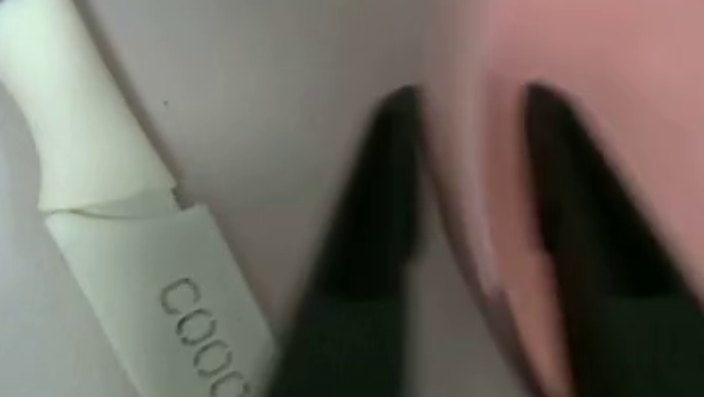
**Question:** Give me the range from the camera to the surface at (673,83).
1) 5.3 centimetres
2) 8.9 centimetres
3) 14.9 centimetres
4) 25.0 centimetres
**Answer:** 3) 14.9 centimetres

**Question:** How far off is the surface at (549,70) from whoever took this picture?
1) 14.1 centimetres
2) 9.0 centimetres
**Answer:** 1) 14.1 centimetres

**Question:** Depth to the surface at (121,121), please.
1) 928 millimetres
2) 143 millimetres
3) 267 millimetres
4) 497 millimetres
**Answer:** 2) 143 millimetres

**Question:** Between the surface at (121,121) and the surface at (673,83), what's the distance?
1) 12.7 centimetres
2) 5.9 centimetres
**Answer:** 1) 12.7 centimetres

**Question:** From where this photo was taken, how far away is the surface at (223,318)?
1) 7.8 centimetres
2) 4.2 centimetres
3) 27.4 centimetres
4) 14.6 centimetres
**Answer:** 4) 14.6 centimetres

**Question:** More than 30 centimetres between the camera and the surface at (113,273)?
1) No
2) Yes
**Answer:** 1) No

